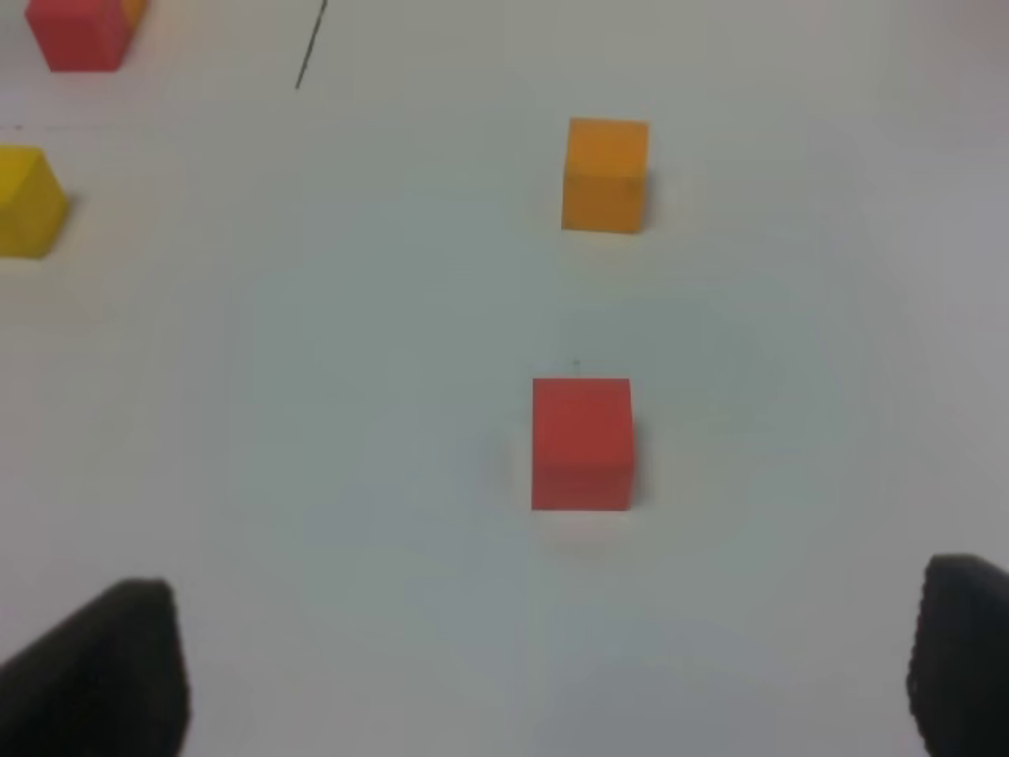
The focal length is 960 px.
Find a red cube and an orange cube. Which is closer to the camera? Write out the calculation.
Red cube: at (584, 417), depth ≈ 37.9 cm
Orange cube: at (607, 150), depth ≈ 48.3 cm
Comparison: 37.9 < 48.3
Answer: red cube
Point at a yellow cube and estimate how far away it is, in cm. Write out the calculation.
Pixel: (33, 201)
Opposite edges: (33, 149), (33, 257)
Span in pixels = 257 - 149 = 108 px
Real span ≈ 5.4 cm
Depth = focal length * real span / span in pixels = 960 * 5.4 / 108 = 48.0 cm
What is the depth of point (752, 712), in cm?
35.1
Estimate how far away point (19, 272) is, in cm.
47.6
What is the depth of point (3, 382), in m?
0.43
